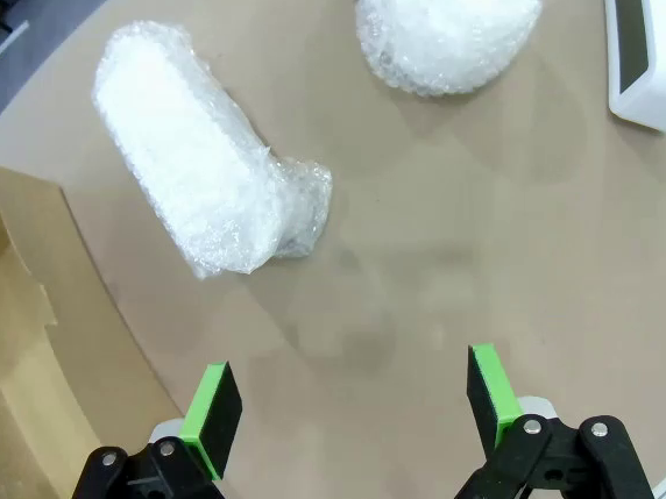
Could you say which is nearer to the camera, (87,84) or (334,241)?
(334,241)

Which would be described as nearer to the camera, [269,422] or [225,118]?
[225,118]

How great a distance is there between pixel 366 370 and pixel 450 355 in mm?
50

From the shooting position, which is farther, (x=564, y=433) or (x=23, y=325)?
(x=23, y=325)

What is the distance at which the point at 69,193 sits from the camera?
0.972 ft

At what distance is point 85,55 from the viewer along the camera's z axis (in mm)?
311

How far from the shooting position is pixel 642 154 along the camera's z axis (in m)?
0.222

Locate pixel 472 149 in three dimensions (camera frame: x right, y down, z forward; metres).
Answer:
(0.085, -0.061, 0.244)

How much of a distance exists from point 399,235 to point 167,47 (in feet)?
0.576

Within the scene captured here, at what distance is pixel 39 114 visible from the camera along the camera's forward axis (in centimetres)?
31.6

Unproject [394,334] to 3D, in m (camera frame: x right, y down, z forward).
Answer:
(0.036, 0.050, 0.243)

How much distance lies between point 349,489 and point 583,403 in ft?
0.512

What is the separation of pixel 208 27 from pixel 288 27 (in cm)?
6.6

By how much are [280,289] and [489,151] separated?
154mm

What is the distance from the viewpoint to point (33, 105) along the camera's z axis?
319mm

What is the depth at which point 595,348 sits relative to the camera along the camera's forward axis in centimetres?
21.9

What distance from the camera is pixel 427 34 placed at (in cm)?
18.4

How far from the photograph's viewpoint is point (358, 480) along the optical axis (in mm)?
238

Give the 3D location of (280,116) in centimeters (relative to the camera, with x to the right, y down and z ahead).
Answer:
(-3.5, -8.7, 26.8)

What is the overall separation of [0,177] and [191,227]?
0.178m

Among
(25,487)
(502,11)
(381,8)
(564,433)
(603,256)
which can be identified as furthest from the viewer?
(25,487)

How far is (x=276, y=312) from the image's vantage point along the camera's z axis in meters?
0.256

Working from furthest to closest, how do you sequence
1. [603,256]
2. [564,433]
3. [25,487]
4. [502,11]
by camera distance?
[25,487]
[603,256]
[502,11]
[564,433]
